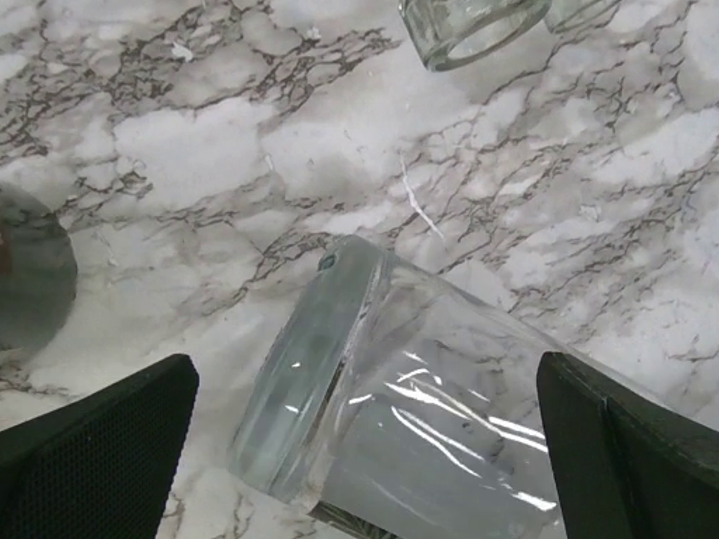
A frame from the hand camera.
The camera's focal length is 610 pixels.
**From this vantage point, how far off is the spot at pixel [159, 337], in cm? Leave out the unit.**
25.2

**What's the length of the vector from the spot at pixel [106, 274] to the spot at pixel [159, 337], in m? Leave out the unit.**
0.033

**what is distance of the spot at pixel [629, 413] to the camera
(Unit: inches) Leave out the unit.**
3.9

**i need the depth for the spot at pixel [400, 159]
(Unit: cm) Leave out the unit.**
26.8

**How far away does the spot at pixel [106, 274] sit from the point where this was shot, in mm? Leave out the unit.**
251

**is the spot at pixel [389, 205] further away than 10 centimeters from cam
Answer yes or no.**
Yes

